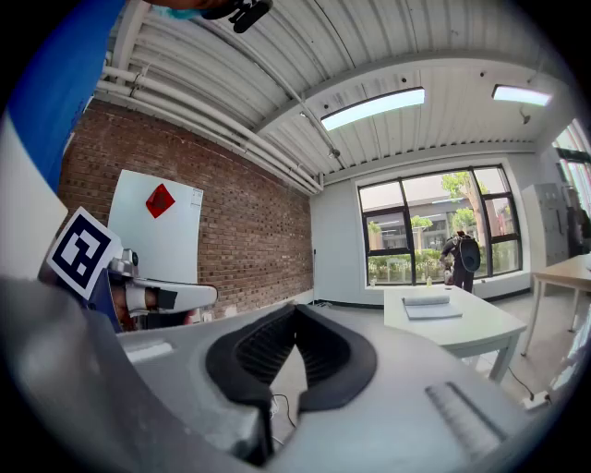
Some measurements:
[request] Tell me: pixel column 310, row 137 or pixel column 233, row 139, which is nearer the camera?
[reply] pixel column 233, row 139
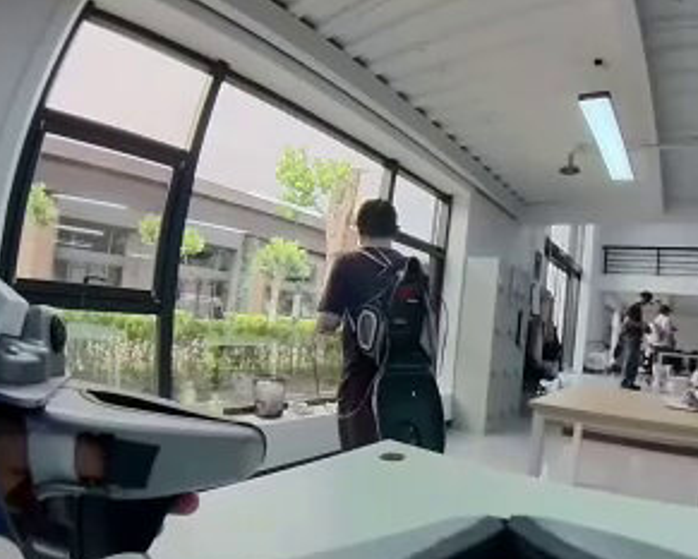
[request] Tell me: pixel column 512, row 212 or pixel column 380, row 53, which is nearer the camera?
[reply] pixel column 380, row 53
